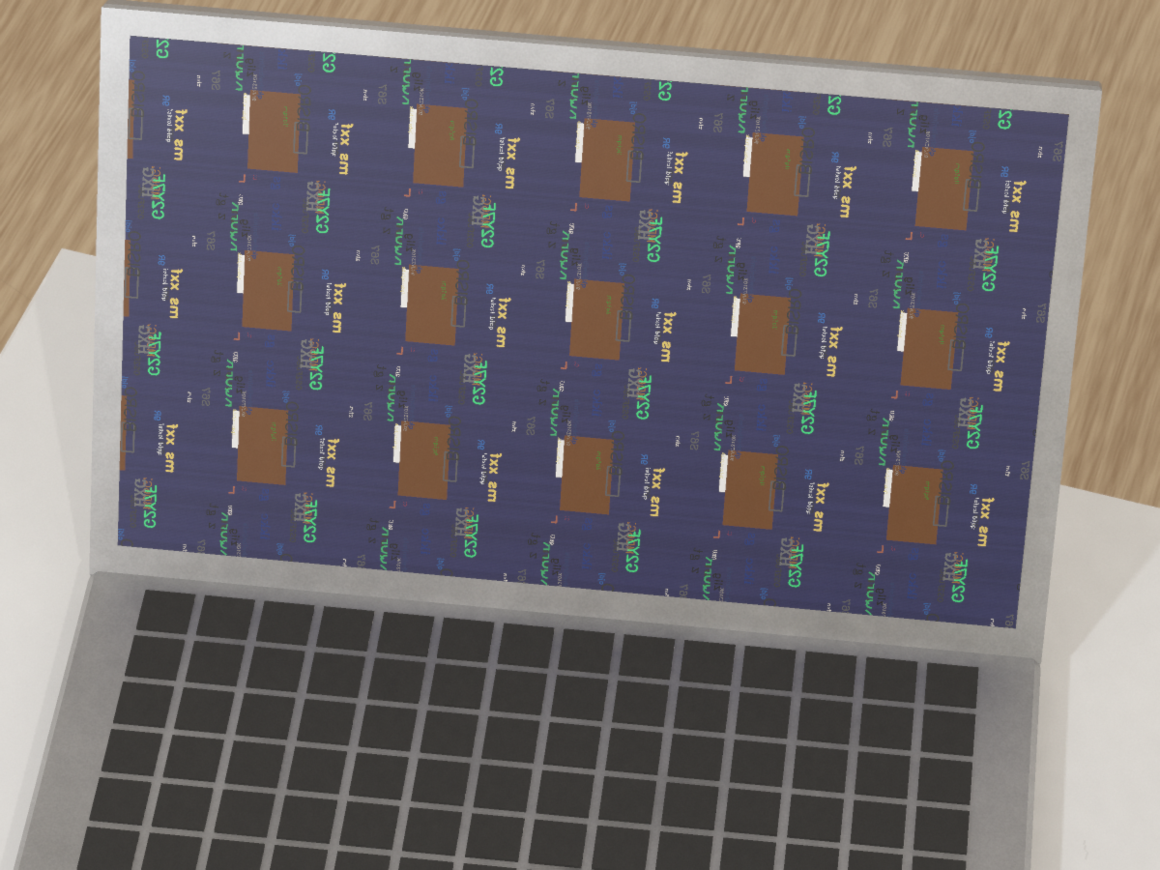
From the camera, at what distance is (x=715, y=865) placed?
124.9cm

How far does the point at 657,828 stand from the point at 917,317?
174 millimetres

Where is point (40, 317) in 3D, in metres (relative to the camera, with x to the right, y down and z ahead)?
(-0.183, -0.040, 1.421)

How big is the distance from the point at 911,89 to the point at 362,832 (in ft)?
0.91

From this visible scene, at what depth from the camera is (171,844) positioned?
1251 mm

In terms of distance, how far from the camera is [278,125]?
1271 millimetres

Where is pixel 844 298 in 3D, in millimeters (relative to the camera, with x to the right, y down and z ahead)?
(80, -42, 1272)

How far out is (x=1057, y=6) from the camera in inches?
117.01

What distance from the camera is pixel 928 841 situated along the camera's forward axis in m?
1.25

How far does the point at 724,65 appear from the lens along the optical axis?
4.105 feet

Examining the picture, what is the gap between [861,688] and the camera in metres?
1.30

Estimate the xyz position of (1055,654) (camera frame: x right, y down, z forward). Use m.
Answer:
(0.150, 0.070, 1.322)

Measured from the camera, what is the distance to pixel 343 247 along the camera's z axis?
4.205 feet

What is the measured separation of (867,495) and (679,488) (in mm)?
58

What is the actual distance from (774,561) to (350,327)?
15.1 centimetres

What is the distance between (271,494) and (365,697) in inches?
2.84

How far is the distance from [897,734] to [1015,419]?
4.06 inches

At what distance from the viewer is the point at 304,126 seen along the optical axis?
127.0 centimetres
